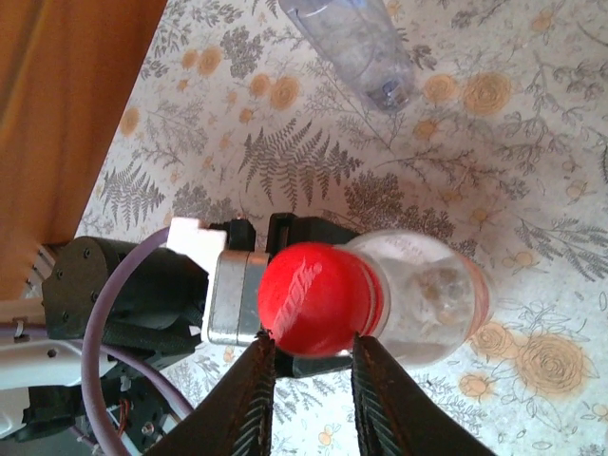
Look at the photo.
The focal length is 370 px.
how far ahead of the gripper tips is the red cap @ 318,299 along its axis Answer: approx. 7 millimeters
